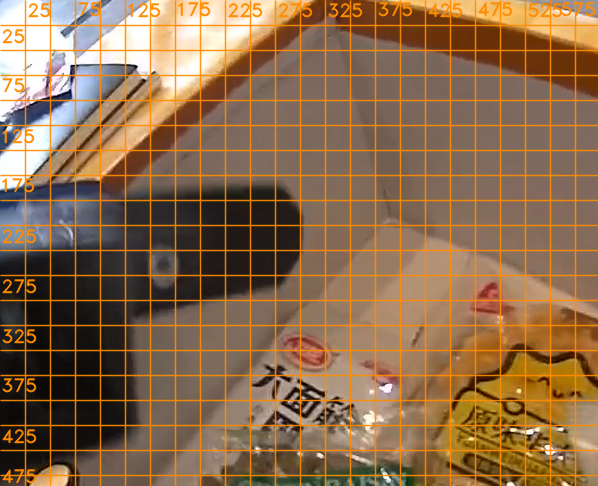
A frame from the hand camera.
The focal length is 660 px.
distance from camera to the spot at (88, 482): 0.213 m
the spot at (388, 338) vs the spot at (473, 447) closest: The spot at (473, 447)
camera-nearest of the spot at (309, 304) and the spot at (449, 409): The spot at (449, 409)
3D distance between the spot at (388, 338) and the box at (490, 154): 0.078 m
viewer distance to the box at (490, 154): 0.218 m
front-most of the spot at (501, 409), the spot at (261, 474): The spot at (261, 474)
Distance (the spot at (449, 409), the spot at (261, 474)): 0.079 m
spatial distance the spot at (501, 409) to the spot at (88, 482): 0.142 m
